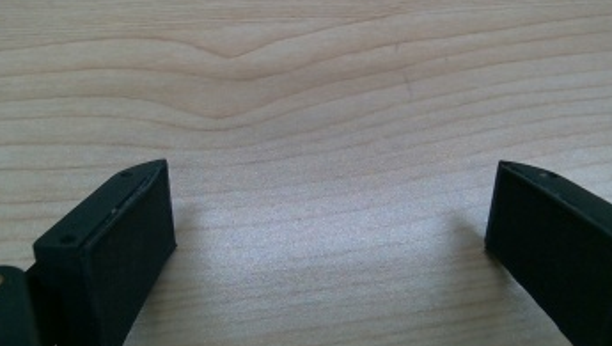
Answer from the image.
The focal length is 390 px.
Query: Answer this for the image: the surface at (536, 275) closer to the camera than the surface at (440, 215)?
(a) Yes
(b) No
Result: a
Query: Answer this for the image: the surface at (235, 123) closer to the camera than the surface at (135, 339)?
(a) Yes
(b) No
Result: b
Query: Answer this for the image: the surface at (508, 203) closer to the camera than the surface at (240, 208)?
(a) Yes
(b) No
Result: a
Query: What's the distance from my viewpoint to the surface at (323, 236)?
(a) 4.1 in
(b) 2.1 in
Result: a
